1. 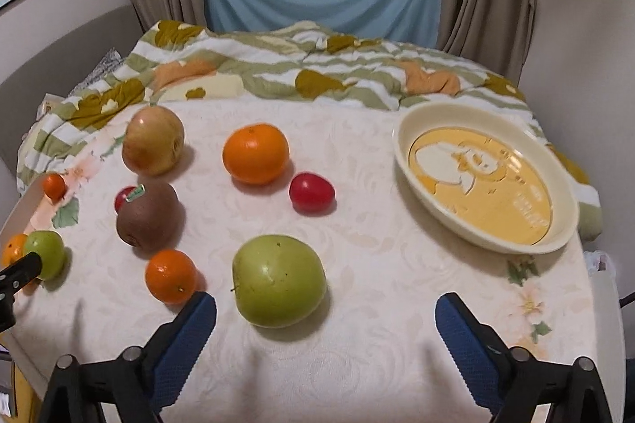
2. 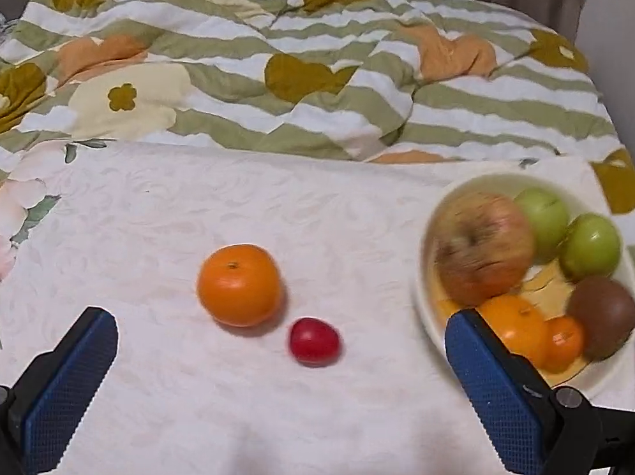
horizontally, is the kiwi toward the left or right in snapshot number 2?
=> right
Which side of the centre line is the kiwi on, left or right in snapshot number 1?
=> left
